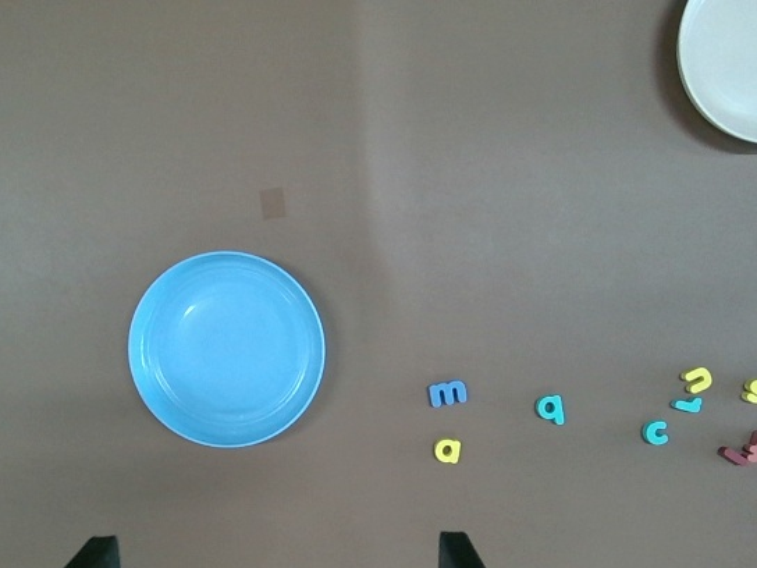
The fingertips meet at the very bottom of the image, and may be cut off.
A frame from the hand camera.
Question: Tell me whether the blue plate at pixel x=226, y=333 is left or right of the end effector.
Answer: Left.

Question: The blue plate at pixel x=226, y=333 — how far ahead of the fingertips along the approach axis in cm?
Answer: 39.9 centimeters.

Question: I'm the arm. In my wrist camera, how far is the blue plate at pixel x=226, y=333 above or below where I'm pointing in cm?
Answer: Up 3.4 centimeters.

